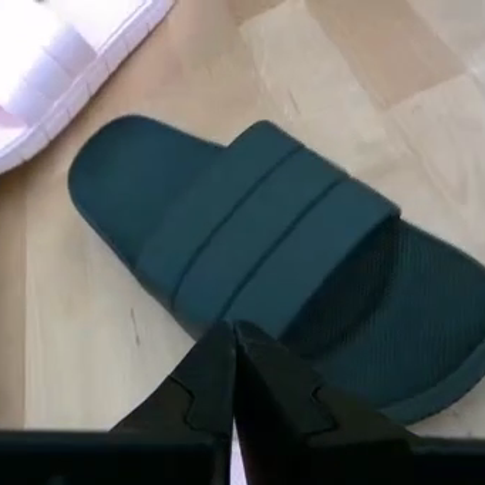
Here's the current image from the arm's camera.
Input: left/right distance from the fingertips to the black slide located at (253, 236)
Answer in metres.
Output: right 0.014 metres
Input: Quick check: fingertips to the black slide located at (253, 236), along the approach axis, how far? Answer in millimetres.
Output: about 72 millimetres
